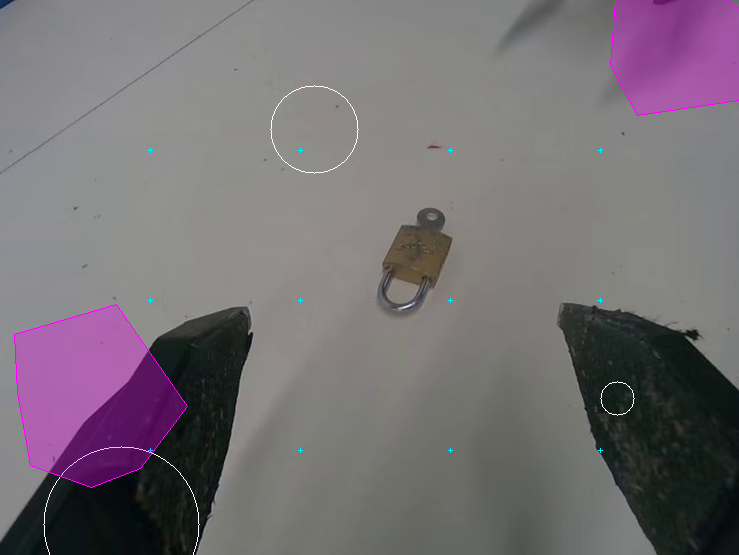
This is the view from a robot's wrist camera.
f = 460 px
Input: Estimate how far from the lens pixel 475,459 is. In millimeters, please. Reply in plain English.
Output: Approximately 139 mm.
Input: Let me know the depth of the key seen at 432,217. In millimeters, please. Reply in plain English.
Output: It's 204 mm away.
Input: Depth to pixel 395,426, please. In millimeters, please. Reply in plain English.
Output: Looks like 152 mm.
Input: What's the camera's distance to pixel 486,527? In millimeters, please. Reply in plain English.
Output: 126 mm, roughly.
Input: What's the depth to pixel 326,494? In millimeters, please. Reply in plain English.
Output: Pixel 326,494 sits about 140 mm away.
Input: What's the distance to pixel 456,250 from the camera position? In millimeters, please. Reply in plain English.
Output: 196 mm, roughly.
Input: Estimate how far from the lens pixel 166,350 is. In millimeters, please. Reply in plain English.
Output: 72 mm.
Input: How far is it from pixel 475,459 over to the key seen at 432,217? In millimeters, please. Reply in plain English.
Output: Estimated: 105 mm.
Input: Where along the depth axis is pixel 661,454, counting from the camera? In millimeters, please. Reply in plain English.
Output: 69 mm from the camera.
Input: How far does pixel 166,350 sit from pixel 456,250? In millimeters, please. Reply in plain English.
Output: Best guess: 143 mm.
